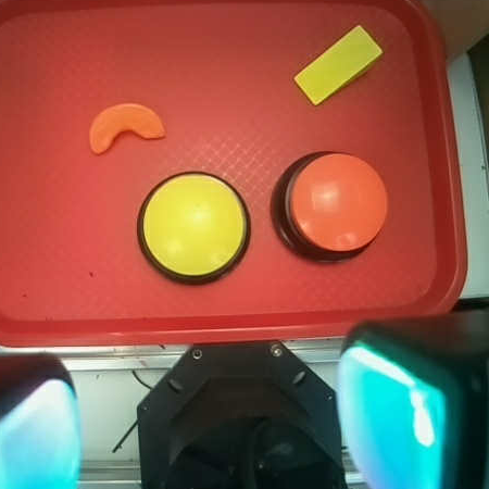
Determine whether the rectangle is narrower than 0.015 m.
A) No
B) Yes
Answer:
A
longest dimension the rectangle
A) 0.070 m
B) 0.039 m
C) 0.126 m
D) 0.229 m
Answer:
A
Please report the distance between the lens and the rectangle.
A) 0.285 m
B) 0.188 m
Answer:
A
